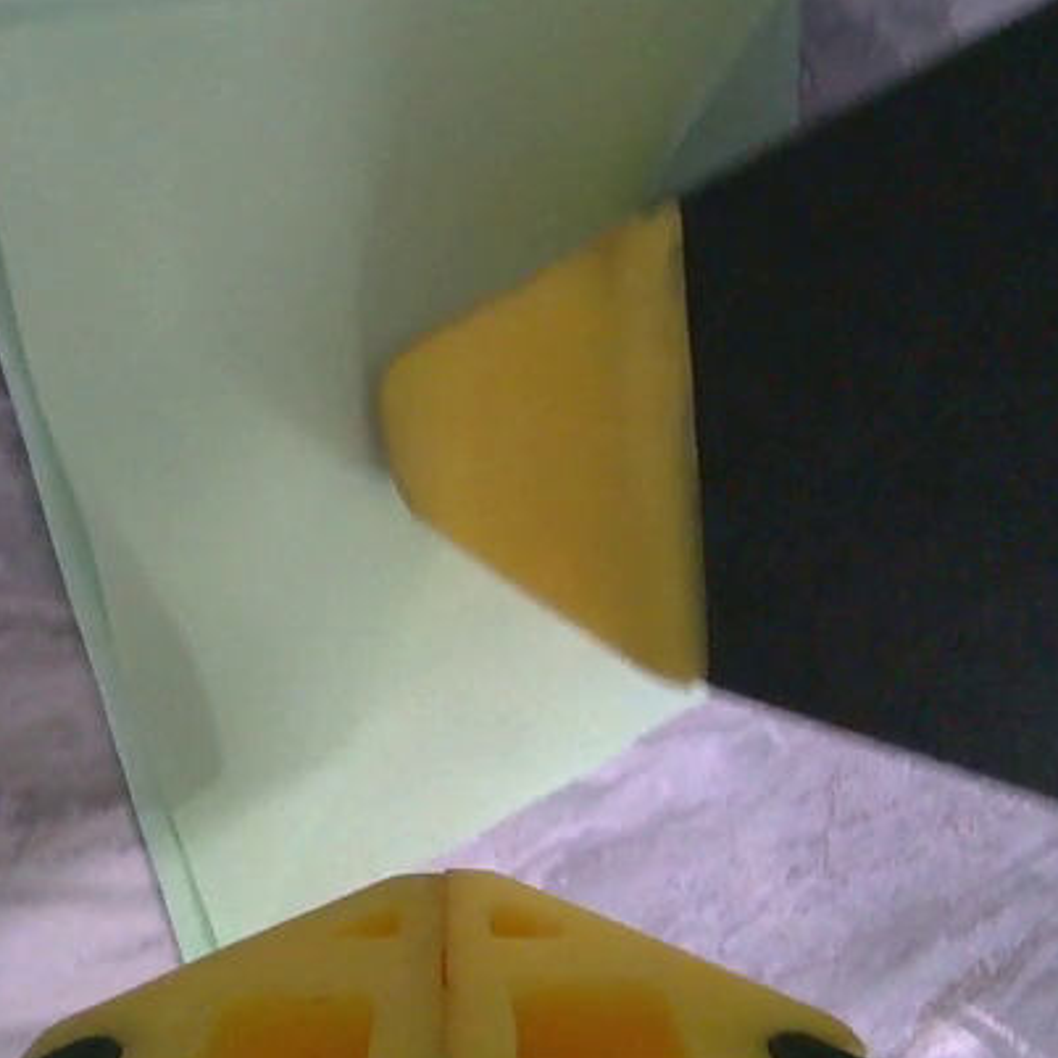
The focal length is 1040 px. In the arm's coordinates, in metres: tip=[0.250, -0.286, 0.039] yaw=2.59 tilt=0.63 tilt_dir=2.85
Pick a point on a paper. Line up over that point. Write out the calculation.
Paper: at (227, 193)
Where the gripper would land: (306, 811)
Error right in the image ≈ -0.007 m
Error up in the image ≈ 0.064 m
Image right, in the arm's axes = (cos(yaw), sin(yaw)) = (cos(2.59), sin(2.59)) = (-0.852, 0.524)
Image up, in the arm's axes = (-sin(yaw), cos(yaw)) = (-0.524, -0.852)
Move = error right × image right + error up × image up = -0.007 × (-0.852, 0.524) + 0.064 × (-0.524, -0.852) = (-0.028, -0.058) m
Target = tip + move = (0.250, -0.286) + (-0.028, -0.058) = (0.222, -0.344) m
Length of the move = √((-0.028)² + (-0.058)²) = 0.064 m
Lined up before moving (within 0.02 m)? 0.064 ≥ 0.02, so no
